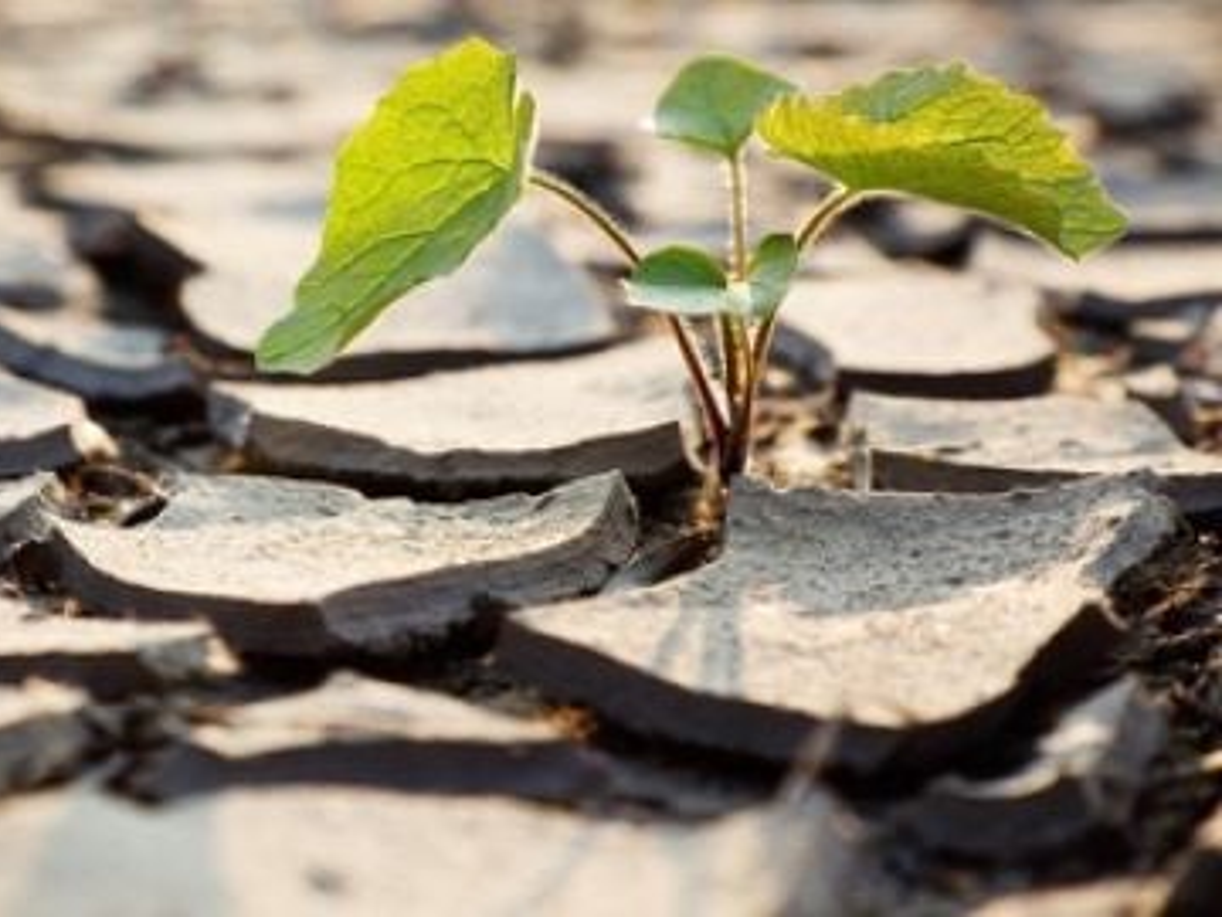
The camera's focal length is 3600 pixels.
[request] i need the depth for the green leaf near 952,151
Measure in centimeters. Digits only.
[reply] 44.5
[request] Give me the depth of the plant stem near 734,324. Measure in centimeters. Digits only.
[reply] 47.8
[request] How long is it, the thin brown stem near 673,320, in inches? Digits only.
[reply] 1.7
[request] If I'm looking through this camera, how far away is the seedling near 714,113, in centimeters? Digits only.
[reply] 48.4
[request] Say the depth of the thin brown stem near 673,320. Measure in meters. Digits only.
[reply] 0.472
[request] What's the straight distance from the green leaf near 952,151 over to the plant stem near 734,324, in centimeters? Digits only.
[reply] 4.5
